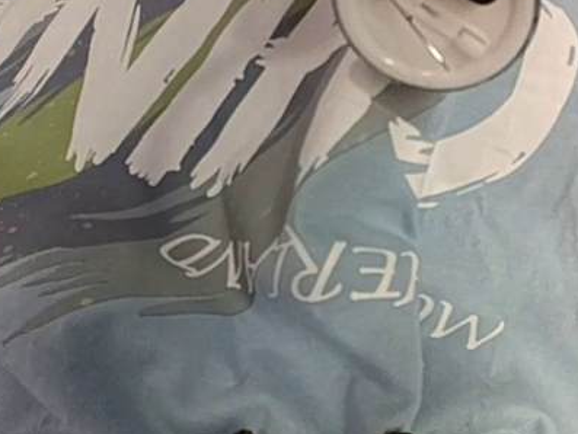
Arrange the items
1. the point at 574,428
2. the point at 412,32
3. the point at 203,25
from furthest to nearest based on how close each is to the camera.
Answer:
1. the point at 203,25
2. the point at 574,428
3. the point at 412,32

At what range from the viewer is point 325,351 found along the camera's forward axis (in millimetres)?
104

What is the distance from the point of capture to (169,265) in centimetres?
13.7

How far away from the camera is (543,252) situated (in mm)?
132

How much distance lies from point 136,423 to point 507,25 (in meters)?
0.12

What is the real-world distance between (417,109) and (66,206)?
0.12m

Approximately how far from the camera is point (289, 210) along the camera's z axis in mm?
125

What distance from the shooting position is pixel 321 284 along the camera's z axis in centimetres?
11.2

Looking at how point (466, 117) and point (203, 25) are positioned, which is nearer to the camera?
point (466, 117)

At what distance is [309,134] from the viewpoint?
132mm

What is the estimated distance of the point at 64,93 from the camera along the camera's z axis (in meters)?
0.18

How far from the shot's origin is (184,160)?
0.530 feet

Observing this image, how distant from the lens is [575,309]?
0.406 feet

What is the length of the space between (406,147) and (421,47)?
0.146 ft

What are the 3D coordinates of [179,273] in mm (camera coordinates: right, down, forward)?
(-31, 16, 134)

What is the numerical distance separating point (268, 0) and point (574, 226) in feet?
0.43

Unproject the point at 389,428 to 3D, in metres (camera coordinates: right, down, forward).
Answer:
(0.020, 0.043, 0.091)

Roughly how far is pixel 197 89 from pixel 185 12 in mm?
37

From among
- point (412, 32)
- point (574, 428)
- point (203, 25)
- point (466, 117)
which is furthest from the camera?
point (203, 25)

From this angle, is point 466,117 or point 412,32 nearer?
point 412,32

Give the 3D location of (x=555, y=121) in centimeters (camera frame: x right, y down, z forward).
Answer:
(8.6, -3.1, 14.0)

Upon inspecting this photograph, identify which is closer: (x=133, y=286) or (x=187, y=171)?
(x=133, y=286)
